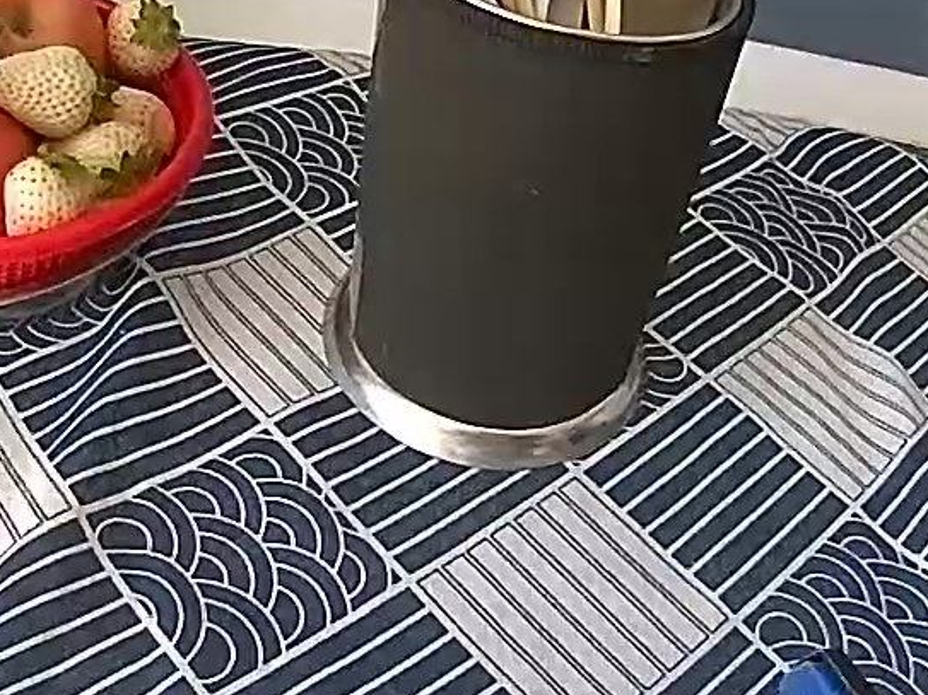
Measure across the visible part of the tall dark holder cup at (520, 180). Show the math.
Real size ≈ 9.5 cm
Endpoints: (365, 156), (687, 206)
Size in the image = √((687 - 365)² + (206 - 156)²) = 326 px
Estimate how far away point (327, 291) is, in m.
0.40
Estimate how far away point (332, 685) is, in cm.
29.5
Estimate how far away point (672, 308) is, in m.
0.41
